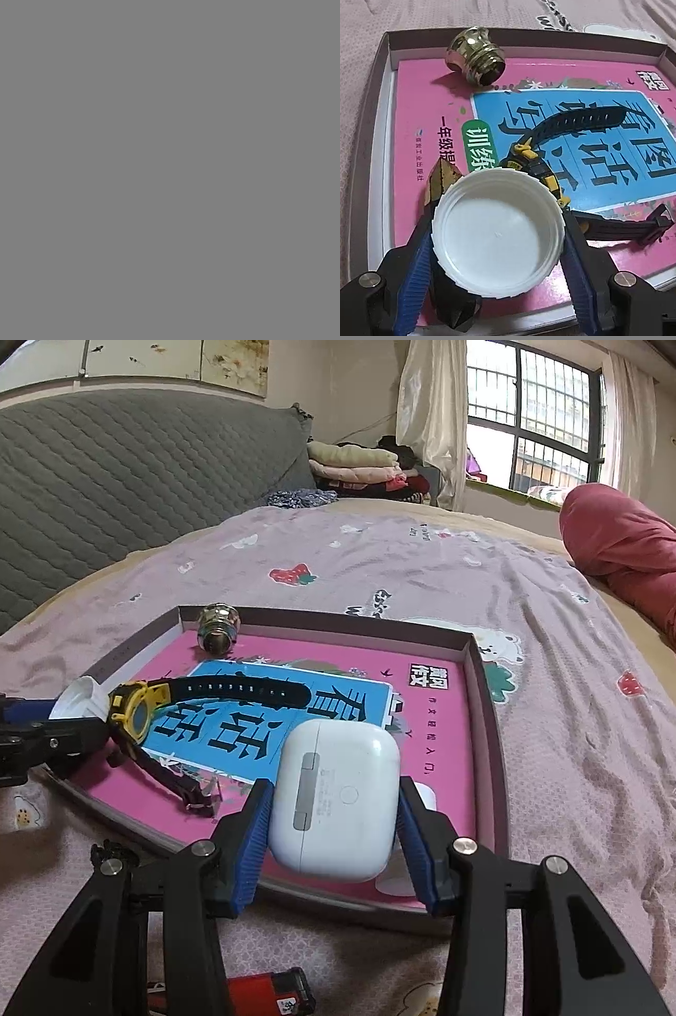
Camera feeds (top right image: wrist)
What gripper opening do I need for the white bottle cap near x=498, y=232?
5.0 centimeters
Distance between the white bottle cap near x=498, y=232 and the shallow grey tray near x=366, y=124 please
10.5 centimeters
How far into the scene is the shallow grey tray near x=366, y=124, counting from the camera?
16.4 centimeters
